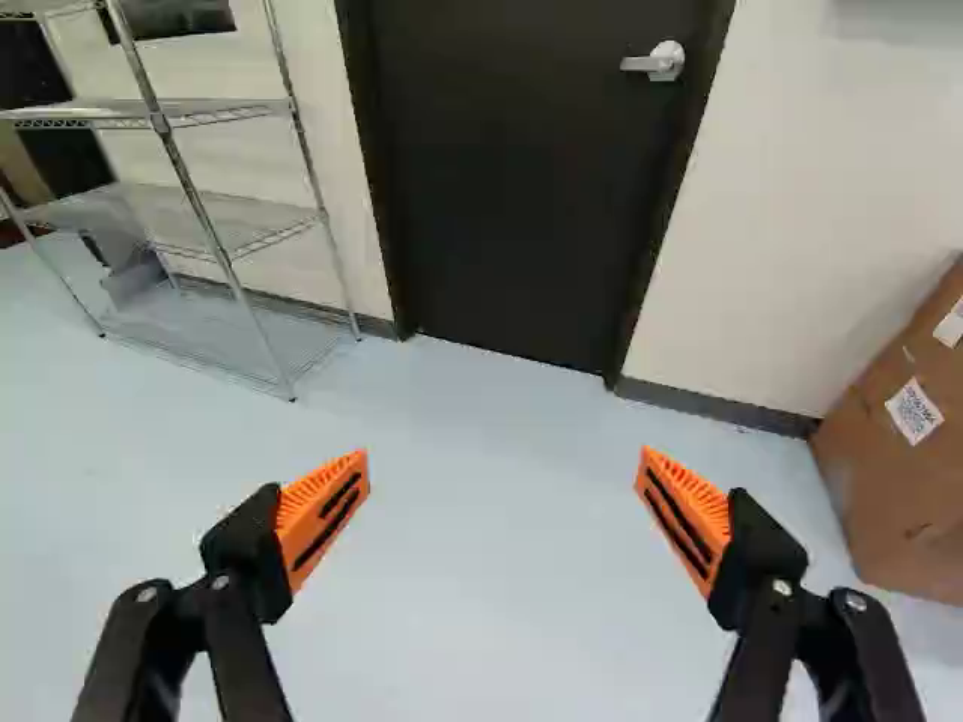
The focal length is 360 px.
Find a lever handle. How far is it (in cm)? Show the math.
Position in the image: (661, 62)
Endpoints: (622, 61), (683, 61)
Size in pixels = 683 - 622 = 61 px
Actual size ≈ 13.9 cm
Depth = focal length × actual size / size in pixels = 360 × 13.9 / 61 = 82.0 cm
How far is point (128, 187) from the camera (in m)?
1.496
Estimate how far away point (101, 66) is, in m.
1.318
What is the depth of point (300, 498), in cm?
13.6
